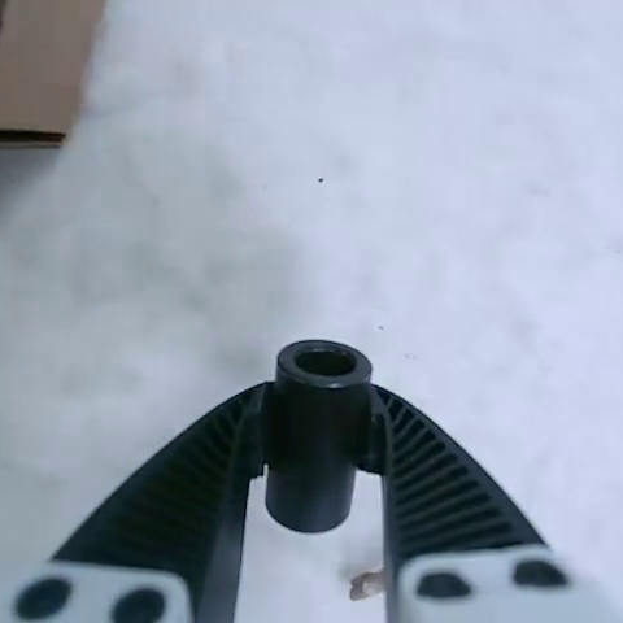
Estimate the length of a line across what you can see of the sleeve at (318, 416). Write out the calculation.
Physical size ≈ 4.1 cm
Edges: (309, 533), (324, 340)
Size in pixels = √((324 - 309)² + (533 - 340)²) = 194 px
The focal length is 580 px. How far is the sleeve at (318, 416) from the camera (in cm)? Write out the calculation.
Distance = focal length · physical size / size in pixels = 580 · 4.1 / 194 = 12.3 cm
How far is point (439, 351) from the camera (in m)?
0.143
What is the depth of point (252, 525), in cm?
16.1
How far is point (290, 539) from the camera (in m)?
0.162
